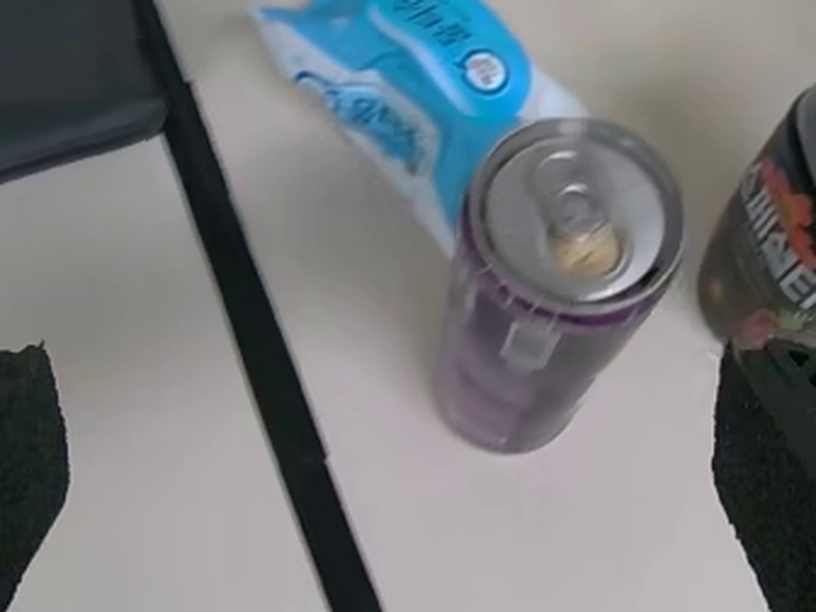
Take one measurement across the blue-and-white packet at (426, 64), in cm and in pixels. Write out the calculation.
Actual span ≈ 7.8 cm
Edge pixels: (348, 135), (488, 8)
Span in pixels = √((488 − 348)² + (135 − 8)²) = 189 px
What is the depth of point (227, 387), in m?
0.37
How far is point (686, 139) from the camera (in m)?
0.42
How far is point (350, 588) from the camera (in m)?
0.34
